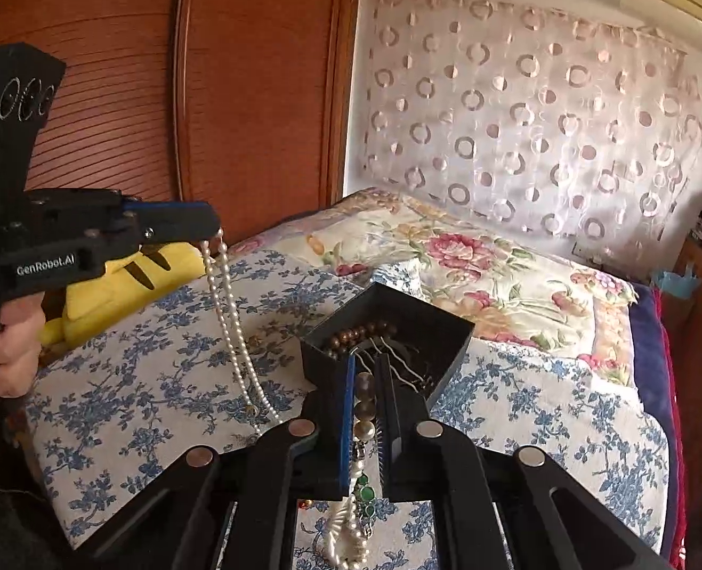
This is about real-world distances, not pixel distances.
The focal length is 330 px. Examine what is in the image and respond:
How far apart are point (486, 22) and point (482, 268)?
1615mm

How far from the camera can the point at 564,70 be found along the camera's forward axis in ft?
4.244

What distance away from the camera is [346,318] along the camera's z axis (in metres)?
0.353

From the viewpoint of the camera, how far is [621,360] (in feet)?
2.333

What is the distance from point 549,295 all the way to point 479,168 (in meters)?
1.223

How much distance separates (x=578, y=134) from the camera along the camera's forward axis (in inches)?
56.56

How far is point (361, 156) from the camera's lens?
233.8 centimetres

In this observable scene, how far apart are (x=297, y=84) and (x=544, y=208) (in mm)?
1613

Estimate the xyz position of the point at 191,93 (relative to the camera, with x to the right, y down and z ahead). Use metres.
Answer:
(-0.465, -0.548, 0.746)

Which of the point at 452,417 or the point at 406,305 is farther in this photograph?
the point at 406,305

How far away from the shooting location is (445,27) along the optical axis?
155.0 centimetres

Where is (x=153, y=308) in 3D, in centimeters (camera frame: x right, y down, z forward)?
(-28.2, 3.3, 40.8)

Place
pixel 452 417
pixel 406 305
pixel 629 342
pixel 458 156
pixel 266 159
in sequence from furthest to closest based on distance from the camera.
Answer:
1. pixel 458 156
2. pixel 266 159
3. pixel 629 342
4. pixel 406 305
5. pixel 452 417

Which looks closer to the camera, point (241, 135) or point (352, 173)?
point (241, 135)

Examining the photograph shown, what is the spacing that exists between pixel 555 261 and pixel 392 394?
4.522 feet

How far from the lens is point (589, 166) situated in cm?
148.3

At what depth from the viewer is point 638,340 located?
0.776 metres

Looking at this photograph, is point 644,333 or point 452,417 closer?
point 452,417

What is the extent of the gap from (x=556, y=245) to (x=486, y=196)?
1.868ft

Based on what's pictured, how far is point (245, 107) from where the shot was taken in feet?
3.077

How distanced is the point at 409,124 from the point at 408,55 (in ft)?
1.661

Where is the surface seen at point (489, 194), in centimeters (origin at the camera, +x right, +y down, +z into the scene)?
(89.7, -59.2, 194.4)

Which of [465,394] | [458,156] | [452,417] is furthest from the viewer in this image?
[458,156]
